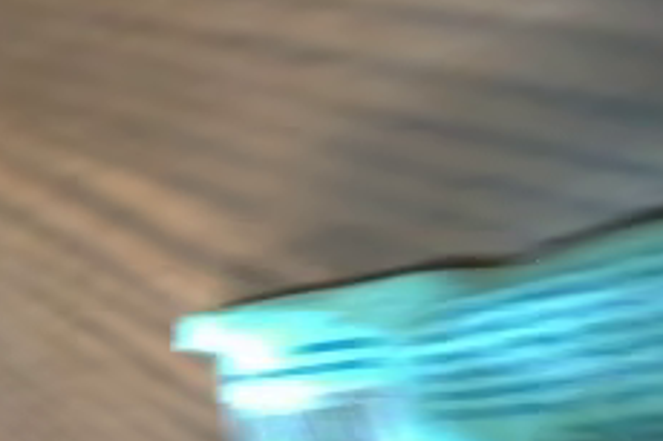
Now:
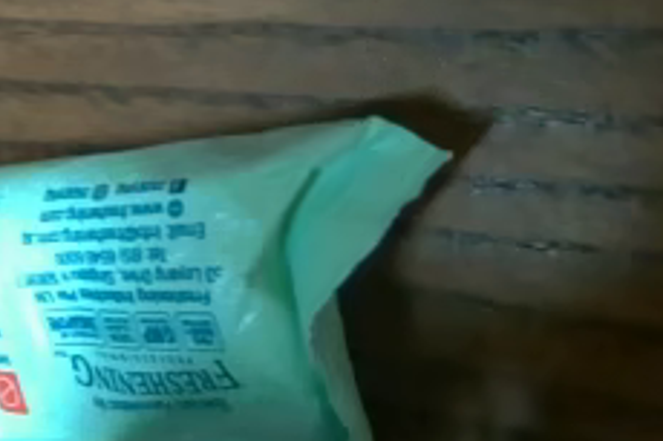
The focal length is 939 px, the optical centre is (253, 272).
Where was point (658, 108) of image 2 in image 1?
out of view
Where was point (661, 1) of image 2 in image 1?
out of view
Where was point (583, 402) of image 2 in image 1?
out of view
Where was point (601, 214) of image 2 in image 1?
out of view
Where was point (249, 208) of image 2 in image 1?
out of view
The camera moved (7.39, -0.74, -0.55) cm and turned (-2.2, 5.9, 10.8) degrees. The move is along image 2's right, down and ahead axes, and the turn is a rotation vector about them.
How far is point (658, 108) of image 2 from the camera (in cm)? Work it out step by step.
In image 1: out of view, so can't triangulate
Depth ≈ 9.1 cm
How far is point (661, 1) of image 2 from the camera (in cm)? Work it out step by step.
In image 1: out of view, so can't triangulate
Depth ≈ 8.9 cm
